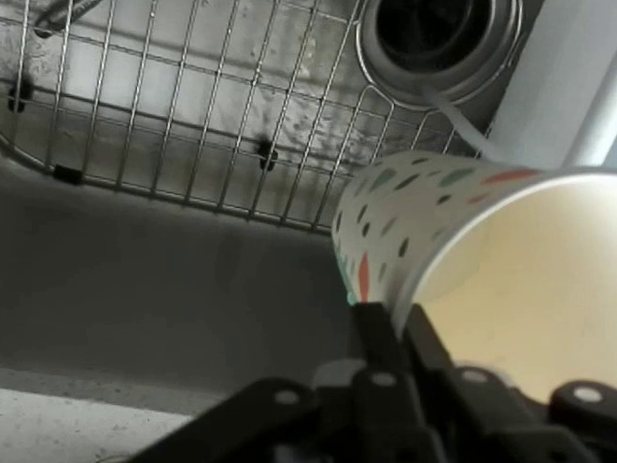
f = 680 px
Could you estimate how far the spot at pixel (243, 435) is from the camera? -> about 105 mm
Of the two, the speckled paper cup at pixel (433, 215) and the spot at pixel (101, 150), which one is farther back? -> the spot at pixel (101, 150)
Is the gap between the camera and the drain at pixel (435, 14) smaller than 300 mm? Yes or no? -> no
Let me know the depth of the spot at pixel (66, 106). -> about 504 mm
Estimate the distance from the camera to the spot at pixel (36, 59). -> about 485 mm
How far away does the spot at pixel (119, 416) sit from the point where this was shot? -> about 359 mm
what is distance of the spot at pixel (424, 353) to the camera -> about 141 mm
